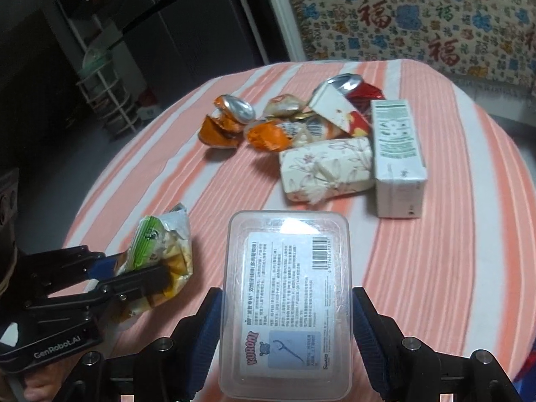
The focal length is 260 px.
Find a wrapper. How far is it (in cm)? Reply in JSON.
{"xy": [321, 171], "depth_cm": 20.1}
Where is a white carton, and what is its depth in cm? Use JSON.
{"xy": [401, 174], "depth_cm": 16.8}
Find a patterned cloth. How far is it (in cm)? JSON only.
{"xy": [377, 16], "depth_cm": 63.7}
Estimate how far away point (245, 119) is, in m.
0.281
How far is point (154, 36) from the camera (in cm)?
95.5
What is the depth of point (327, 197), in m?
0.210
